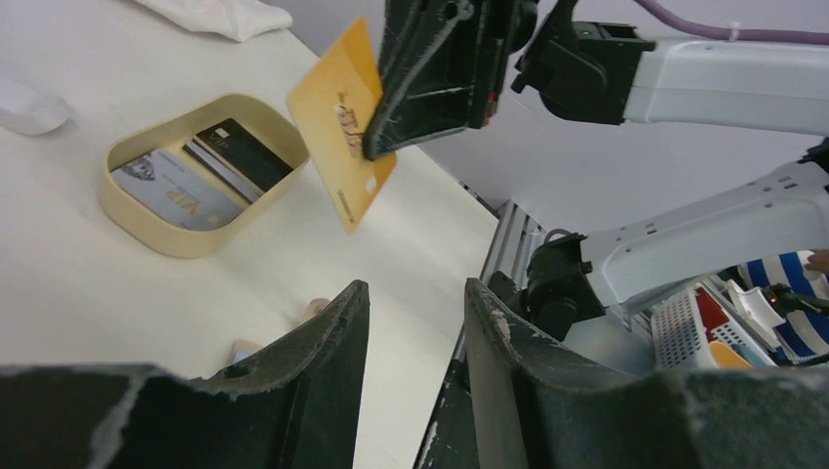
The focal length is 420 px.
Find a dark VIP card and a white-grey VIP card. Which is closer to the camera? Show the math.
Dark VIP card: pixel (226, 137), depth ~ 41.3 cm
White-grey VIP card: pixel (156, 178), depth ~ 33.7 cm
Comparison: 33.7 < 41.3
Answer: white-grey VIP card
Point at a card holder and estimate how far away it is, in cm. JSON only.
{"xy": [182, 243], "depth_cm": 31.1}
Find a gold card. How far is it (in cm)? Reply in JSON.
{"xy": [335, 97], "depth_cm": 16.7}
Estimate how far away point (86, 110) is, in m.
0.353
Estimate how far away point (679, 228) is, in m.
0.367
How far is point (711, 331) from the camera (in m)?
0.789
